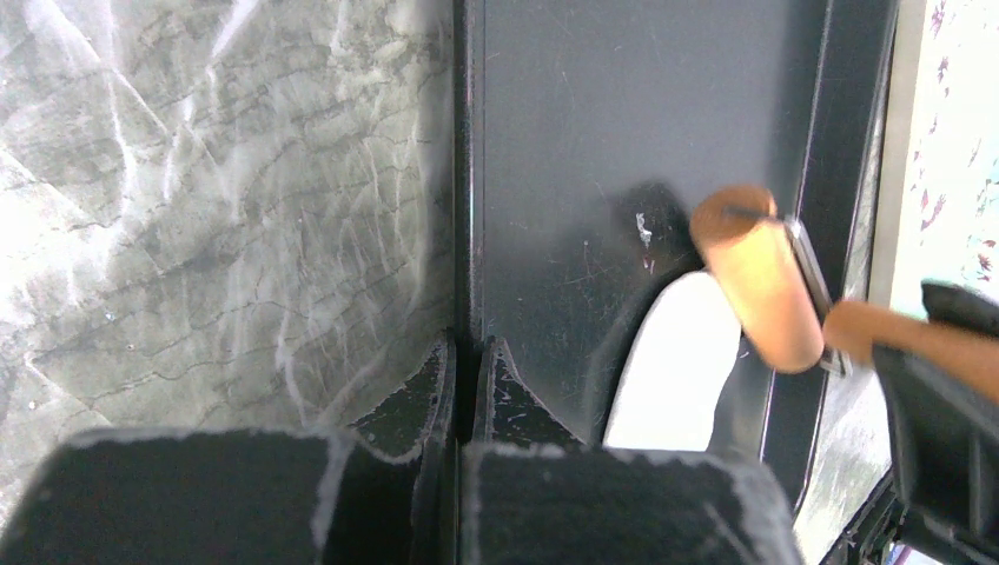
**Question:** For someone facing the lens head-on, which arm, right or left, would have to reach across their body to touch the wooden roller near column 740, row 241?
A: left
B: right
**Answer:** B

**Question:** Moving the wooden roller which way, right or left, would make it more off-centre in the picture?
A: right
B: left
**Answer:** A

